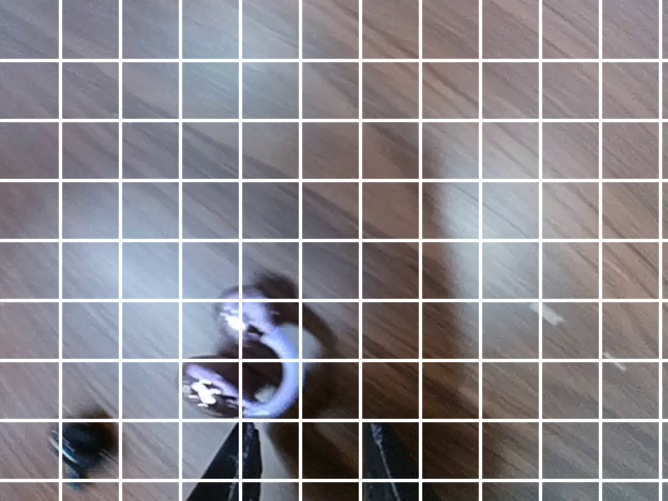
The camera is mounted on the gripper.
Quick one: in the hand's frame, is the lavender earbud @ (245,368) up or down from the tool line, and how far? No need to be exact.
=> That's 1 centimetre up, gripper frame.
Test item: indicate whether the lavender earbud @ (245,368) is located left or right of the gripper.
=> Pretty sure it's left.
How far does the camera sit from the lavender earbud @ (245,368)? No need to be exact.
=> About 10 centimetres from the camera.
